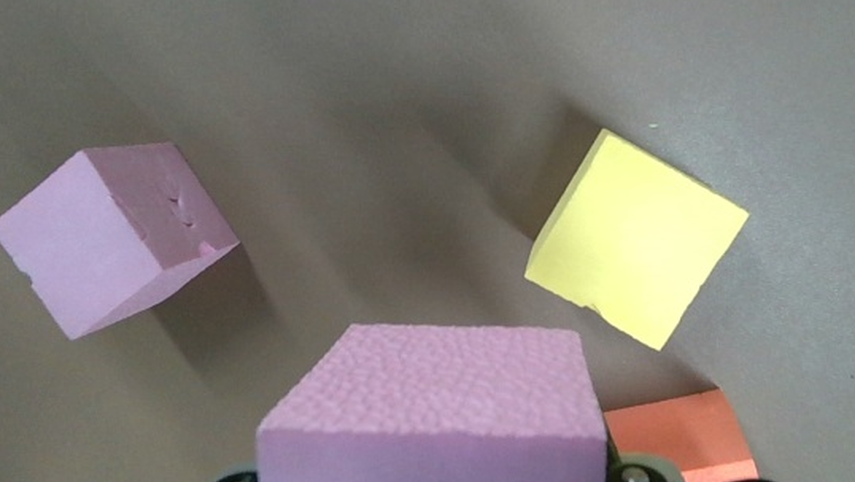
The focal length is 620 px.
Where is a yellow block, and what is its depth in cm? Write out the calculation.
Position in the image: (634, 236)
Opposite edges: (594, 308), (676, 170)
Size in pixels = √((676 - 594)² + (308 - 170)²) = 161 px
Real size ≈ 5.9 cm
Distance = focal length × real size / size in pixels = 620 × 5.9 / 161 = 22.7 cm
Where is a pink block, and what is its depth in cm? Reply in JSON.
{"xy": [119, 228], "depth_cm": 25.2}
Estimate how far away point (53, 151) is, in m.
0.319
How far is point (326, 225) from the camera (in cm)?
30.1
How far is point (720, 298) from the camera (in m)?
0.278
